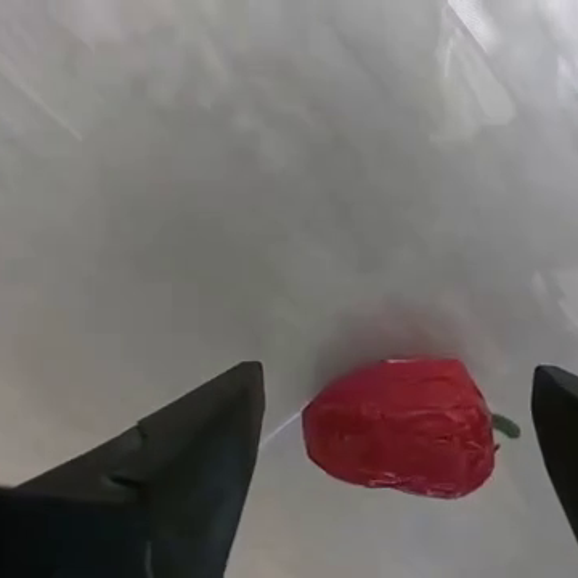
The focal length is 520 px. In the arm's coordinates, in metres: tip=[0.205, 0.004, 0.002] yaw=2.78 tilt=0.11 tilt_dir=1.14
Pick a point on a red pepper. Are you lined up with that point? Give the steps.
Red pepper: at (398, 426)
Spot straight below the gripper: (402, 380)
Offset right in the image ≈ -0.001 m
Offset up in the image ≈ -0.007 m
Image right, in the arm's axes = (cos(yaw), sin(yaw)) = (cos(2.78), sin(2.78)) = (-0.935, 0.354)
Image up, in the arm's axes = (-sin(yaw), cos(yaw)) = (-0.354, -0.935)
Move = offset right × image right + offset up × image up = -0.001 × (-0.935, 0.354) + (-0.007) × (-0.354, -0.935) = (0.003, 0.006) m
Target = tip + move = (0.205, 0.004) + (0.003, 0.006) = (0.208, 0.010) m
Distance to move = √(0.003² + 0.006²) = 0.007 m
Lined up (within 0.02 m)? 0.007 < 0.02, so yes
